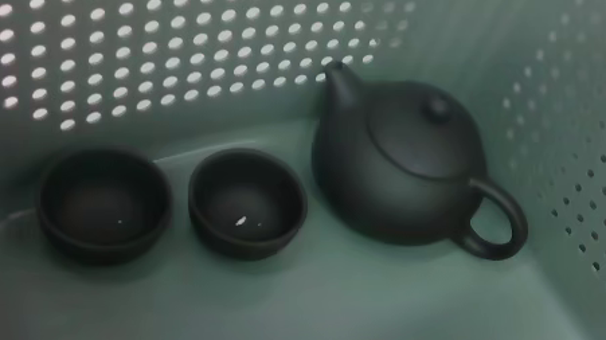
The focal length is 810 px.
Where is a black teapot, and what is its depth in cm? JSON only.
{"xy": [398, 147], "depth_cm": 33.7}
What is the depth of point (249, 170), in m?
0.337
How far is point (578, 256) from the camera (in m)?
0.358
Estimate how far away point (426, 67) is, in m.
0.375
